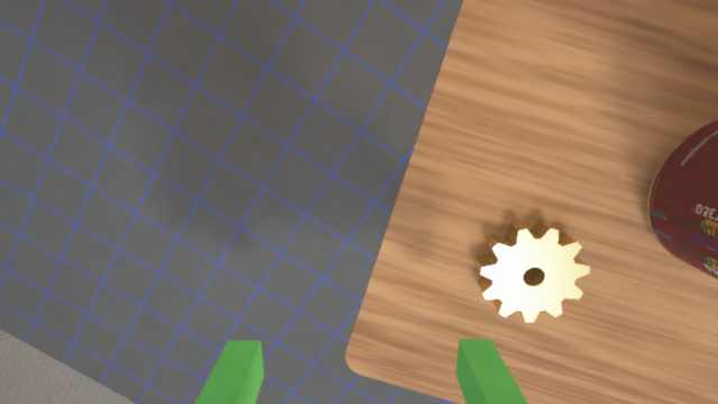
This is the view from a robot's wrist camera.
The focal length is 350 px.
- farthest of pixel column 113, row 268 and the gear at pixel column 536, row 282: pixel column 113, row 268
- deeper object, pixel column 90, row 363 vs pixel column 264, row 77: pixel column 90, row 363
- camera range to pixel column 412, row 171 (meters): 0.170
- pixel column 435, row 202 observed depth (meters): 0.174
